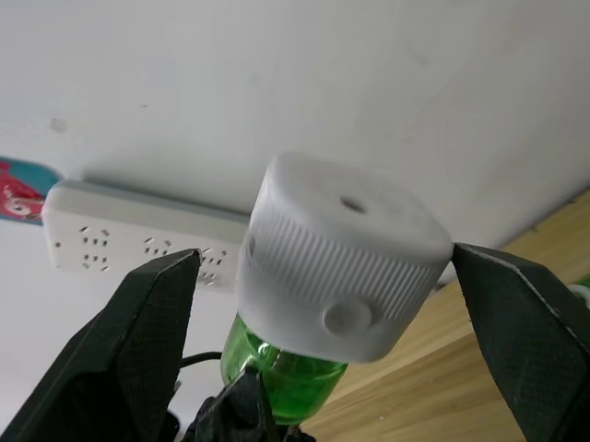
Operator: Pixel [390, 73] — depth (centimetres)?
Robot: 20 cm, roughly.
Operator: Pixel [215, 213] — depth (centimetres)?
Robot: 26 cm, roughly.
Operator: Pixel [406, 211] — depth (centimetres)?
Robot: 10 cm, roughly.
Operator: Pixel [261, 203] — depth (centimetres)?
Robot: 9 cm, roughly.
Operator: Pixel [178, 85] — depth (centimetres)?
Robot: 20 cm, roughly.
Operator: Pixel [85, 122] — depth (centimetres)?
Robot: 21 cm, roughly.
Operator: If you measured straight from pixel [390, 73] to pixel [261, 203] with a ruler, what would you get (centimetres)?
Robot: About 15 cm apart.
